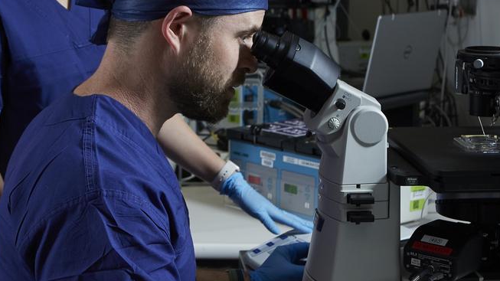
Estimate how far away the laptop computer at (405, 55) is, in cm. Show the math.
Edge pixels: (403, 13), (403, 94)
True span ≈ 24.1 cm
Apparent span = 94 - 13 = 81 px
Focal length ≈ 920 px
Depth = focal length × true span / apparent span = 920 × 24.1 / 81 = 273.7 cm
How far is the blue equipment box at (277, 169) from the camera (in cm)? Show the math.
Edge pixels: (297, 119), (297, 215)
True span ≈ 21.6 cm
Apparent span = 215 - 119 = 96 px
Depth = focal length × true span / apparent span = 920 × 21.6 / 96 = 207.0 cm
